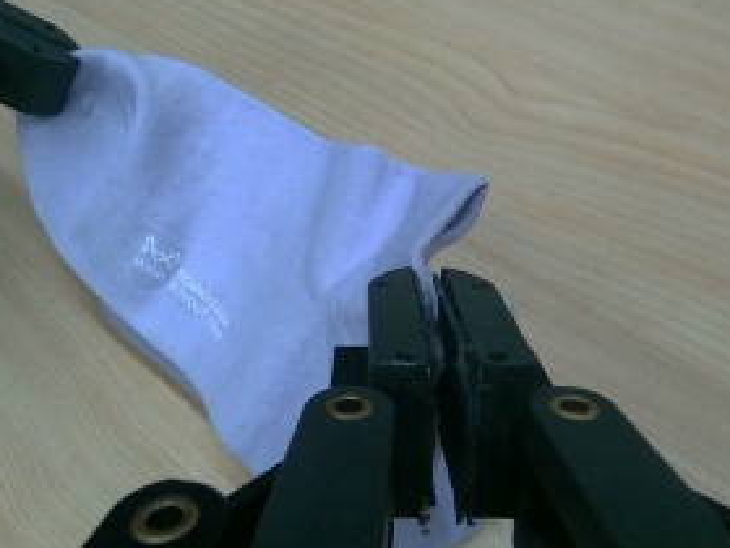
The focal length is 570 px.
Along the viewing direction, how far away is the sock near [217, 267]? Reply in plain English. Relative to the camera, the sock near [217, 267] sits at a depth of 0.167 meters.
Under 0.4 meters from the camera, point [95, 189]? Yes.
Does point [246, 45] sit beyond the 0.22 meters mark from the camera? Yes.
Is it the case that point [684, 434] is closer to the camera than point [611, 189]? Yes.
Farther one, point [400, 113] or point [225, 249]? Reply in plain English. Seen from the camera, of point [400, 113] and point [225, 249] the further one is point [400, 113].
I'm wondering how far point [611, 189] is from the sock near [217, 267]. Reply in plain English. Point [611, 189] lies at a distance from the sock near [217, 267] of about 0.144 meters.
